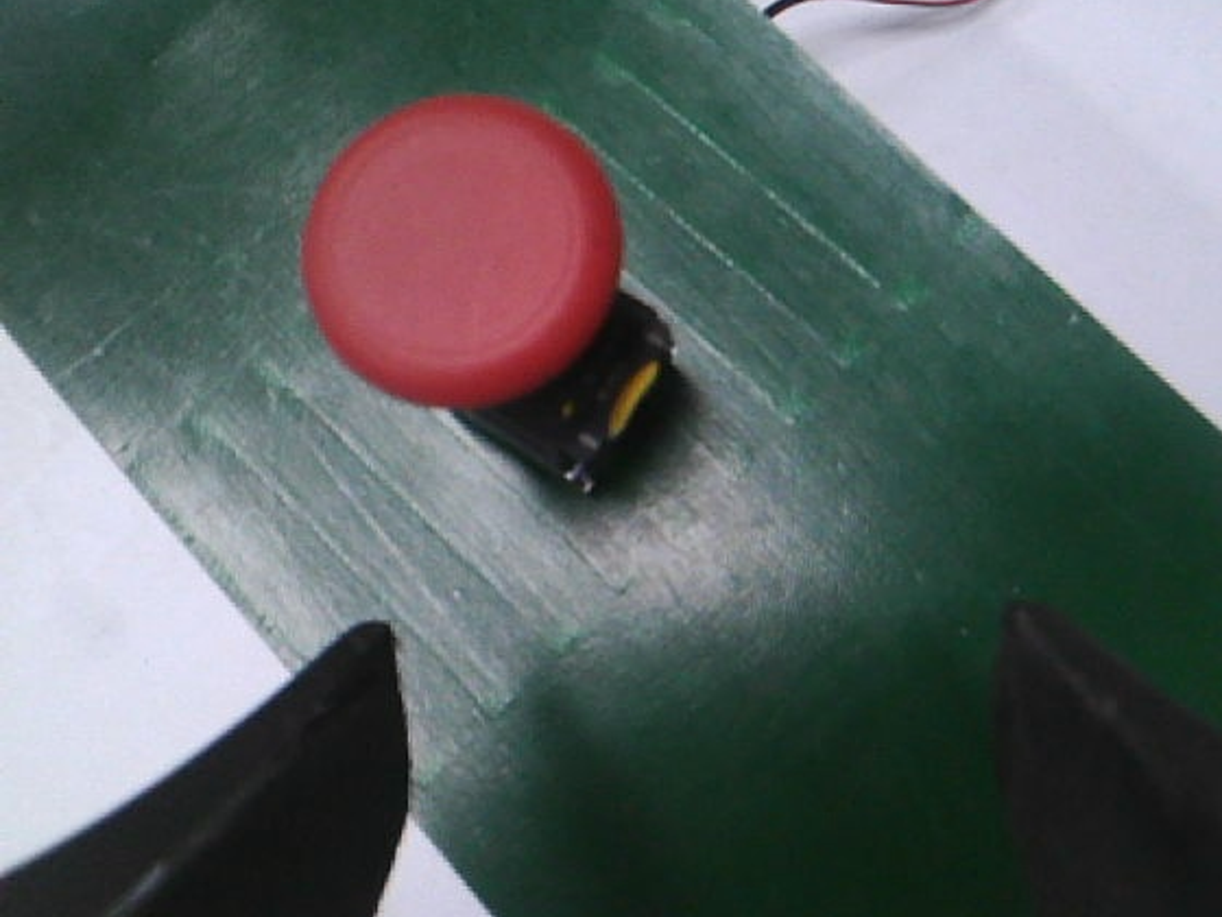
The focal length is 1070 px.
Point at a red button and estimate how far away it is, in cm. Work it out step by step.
Location: (463, 230)
Edges: (304, 252), (620, 252)
Apparent span = 620 − 304 = 316 px
Real span ≈ 3.9 cm
Depth = focal length × real span / apparent span = 1070 × 3.9 / 316 = 13.2 cm
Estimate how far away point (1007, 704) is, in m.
0.114
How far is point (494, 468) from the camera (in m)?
0.195
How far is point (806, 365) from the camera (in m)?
0.197
